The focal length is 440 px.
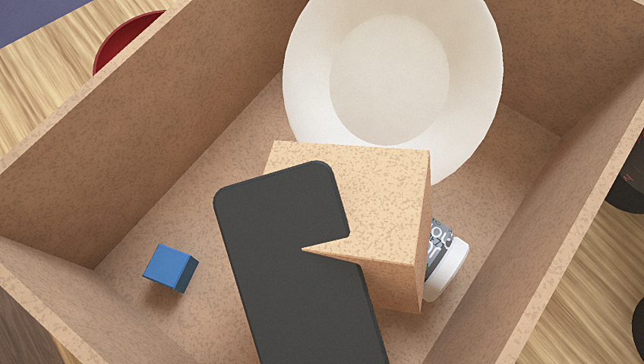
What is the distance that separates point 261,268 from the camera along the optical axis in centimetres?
25.1

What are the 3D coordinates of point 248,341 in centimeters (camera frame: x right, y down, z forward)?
(-6.4, 13.9, 38.4)

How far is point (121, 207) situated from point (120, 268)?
63 mm

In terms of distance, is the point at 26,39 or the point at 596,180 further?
the point at 26,39

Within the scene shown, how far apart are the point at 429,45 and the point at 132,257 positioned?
31.9 cm

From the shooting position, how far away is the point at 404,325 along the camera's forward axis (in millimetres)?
389

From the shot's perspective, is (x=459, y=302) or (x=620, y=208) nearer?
(x=459, y=302)

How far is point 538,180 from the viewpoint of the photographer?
421mm

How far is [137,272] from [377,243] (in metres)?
0.265

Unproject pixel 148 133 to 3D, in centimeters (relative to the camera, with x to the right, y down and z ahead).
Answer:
(-14.0, -3.9, 35.7)

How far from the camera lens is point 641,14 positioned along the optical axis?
0.314 meters

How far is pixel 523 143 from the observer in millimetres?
455

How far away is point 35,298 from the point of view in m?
0.235

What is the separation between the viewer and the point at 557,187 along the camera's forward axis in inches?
13.35

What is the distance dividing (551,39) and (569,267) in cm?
20.6

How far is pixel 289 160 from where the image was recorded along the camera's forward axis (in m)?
0.282

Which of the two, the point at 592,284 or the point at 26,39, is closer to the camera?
the point at 592,284
